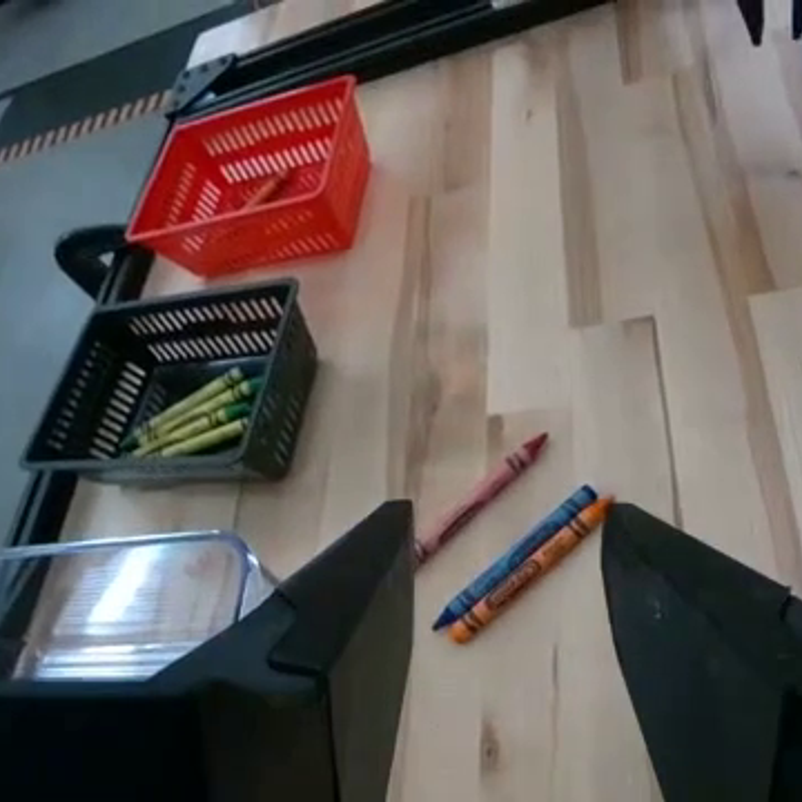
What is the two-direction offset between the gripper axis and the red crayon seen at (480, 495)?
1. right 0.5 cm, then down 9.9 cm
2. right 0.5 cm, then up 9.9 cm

1.

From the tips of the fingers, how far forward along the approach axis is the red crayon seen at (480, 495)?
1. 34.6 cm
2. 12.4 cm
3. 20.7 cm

3.

